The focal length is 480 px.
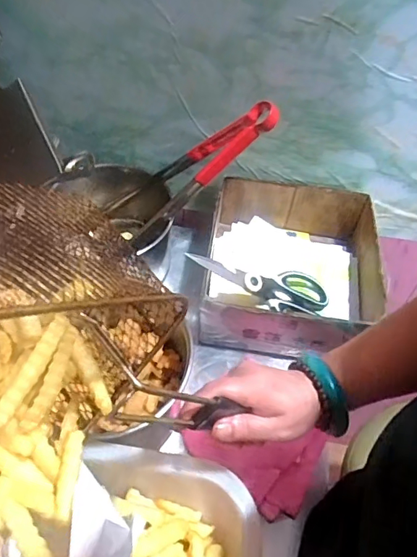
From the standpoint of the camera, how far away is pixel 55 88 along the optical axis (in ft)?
1.957

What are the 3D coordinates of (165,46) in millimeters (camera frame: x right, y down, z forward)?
(-51, -275, 536)

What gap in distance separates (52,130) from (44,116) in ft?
0.074

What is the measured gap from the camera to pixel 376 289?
61.7 cm

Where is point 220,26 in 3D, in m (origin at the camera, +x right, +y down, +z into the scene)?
(0.014, -0.286, 0.514)

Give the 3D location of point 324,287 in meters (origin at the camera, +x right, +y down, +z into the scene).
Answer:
(0.154, 0.010, 0.654)

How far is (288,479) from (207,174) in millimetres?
344

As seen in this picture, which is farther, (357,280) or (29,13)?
(357,280)

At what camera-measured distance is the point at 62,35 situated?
1.757ft

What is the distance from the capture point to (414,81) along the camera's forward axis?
522mm

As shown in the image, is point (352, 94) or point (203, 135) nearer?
point (352, 94)

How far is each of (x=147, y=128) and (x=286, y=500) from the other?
1.535 feet

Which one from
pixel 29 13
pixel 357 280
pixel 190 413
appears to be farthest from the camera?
pixel 357 280

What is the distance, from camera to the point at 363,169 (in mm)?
632

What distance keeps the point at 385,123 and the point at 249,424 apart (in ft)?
1.297

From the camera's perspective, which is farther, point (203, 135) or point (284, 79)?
point (203, 135)

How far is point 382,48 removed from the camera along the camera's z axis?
50.1 centimetres

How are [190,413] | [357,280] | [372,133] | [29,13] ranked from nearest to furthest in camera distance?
[190,413] → [29,13] → [372,133] → [357,280]

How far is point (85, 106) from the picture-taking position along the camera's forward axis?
24.15 inches

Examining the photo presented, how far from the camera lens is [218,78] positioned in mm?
561

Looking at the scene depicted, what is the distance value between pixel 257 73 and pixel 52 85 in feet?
0.877

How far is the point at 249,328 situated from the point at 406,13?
0.375m

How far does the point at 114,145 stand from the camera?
0.657m
